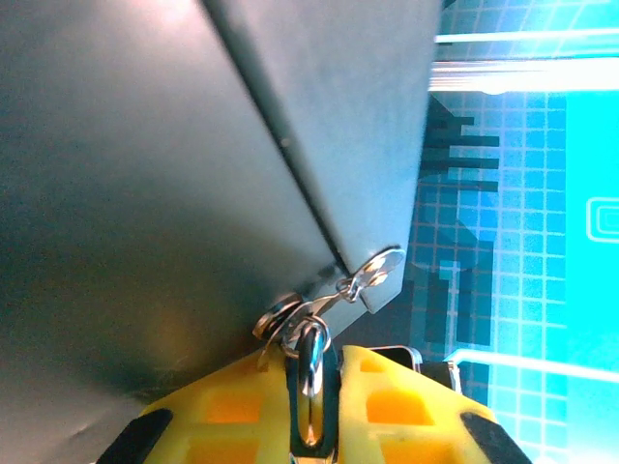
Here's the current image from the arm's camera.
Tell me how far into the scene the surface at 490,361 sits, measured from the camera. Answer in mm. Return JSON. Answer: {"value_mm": 603}
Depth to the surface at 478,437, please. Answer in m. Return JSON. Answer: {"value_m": 0.055}
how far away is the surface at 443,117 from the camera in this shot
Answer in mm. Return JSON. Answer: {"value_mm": 706}
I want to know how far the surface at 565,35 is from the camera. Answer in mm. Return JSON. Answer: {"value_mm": 602}
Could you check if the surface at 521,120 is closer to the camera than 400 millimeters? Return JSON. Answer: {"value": false}
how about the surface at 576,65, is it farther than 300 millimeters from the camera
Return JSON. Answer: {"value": true}
